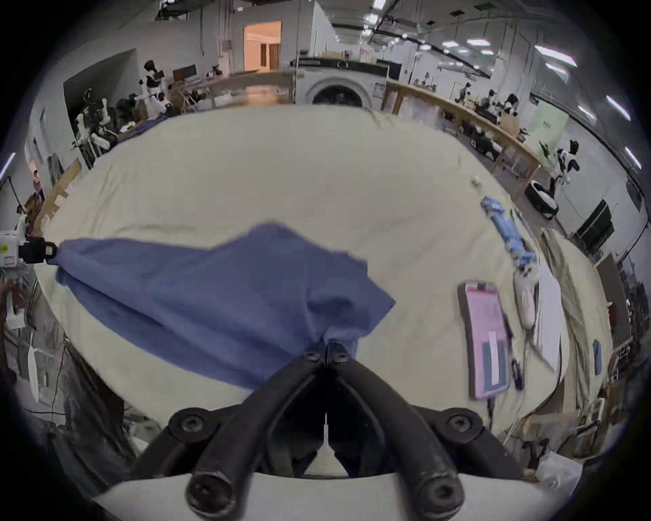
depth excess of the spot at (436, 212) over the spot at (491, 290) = 9.1 cm
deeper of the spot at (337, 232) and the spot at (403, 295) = The spot at (337, 232)
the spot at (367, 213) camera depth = 28.6 cm
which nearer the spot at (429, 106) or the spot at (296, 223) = The spot at (296, 223)
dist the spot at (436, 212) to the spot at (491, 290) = 16.9 cm
